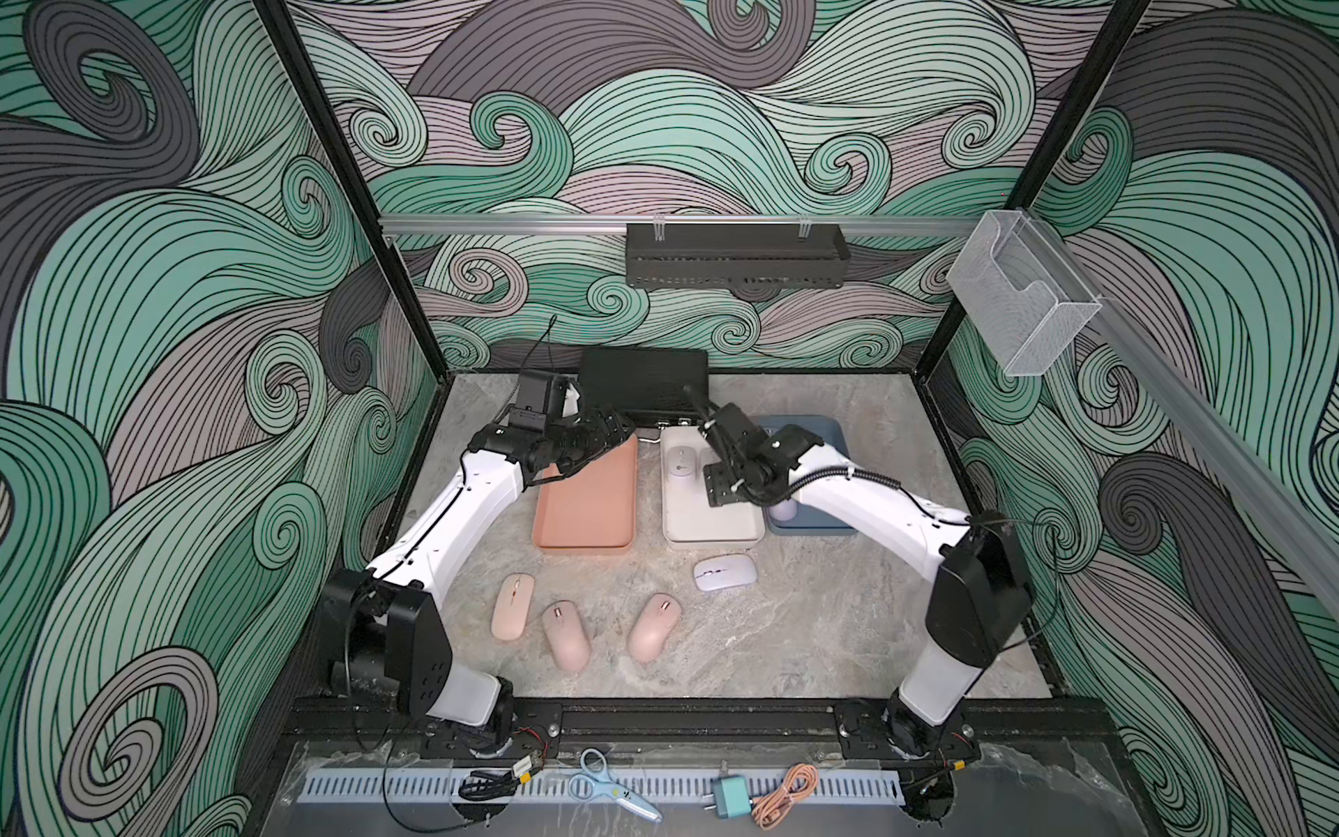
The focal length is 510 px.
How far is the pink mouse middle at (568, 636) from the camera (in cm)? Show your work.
Actual span: about 12.0 cm
Edge pixels: (555, 599), (580, 672)
Span in the image = sqrt((580 - 555)^2 + (672 - 599)^2) = 77 px
Depth = focal length * actual span / span in the image = 510 * 12.0 / 77 = 79.5 cm
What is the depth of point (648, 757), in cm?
72.9
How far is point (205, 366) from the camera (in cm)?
62.8
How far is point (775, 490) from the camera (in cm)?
61.3
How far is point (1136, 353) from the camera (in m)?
0.692
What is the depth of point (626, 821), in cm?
68.3
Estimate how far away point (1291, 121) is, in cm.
54.5
